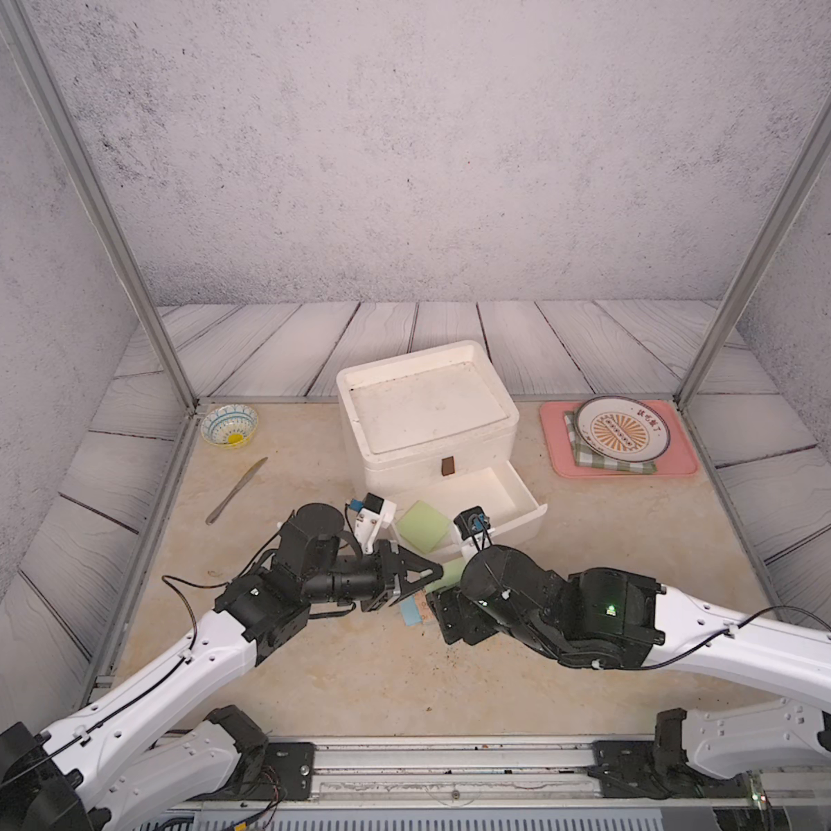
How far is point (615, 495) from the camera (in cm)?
106.2
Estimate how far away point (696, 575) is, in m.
0.946
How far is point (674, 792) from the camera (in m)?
0.656
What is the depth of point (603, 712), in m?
0.808
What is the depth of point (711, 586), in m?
0.928
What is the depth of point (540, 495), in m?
1.069
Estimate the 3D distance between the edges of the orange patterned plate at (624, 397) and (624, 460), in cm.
16.6
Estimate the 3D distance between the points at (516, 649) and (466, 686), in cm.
10.6
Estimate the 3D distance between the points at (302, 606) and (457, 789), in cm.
38.9
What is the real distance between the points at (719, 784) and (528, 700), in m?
0.262
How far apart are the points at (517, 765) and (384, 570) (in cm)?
38.6
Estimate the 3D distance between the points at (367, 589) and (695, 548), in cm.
68.0
